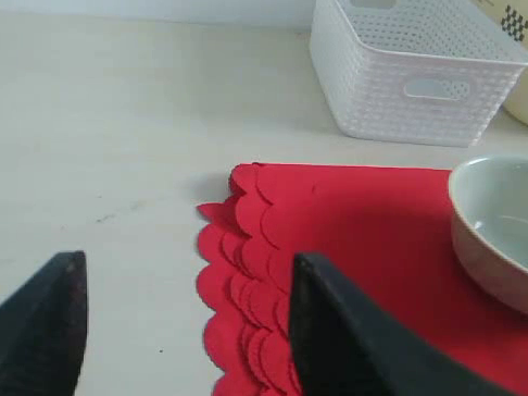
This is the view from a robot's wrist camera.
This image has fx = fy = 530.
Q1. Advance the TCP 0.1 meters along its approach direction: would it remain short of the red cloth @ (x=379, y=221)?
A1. yes

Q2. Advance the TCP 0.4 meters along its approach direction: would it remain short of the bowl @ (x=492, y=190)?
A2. no

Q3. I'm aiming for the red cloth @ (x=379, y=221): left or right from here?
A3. right

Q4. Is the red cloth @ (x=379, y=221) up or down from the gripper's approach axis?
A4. down

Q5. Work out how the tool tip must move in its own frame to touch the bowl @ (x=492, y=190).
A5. right 0.214 meters; down 0.090 meters; forward 0.247 meters

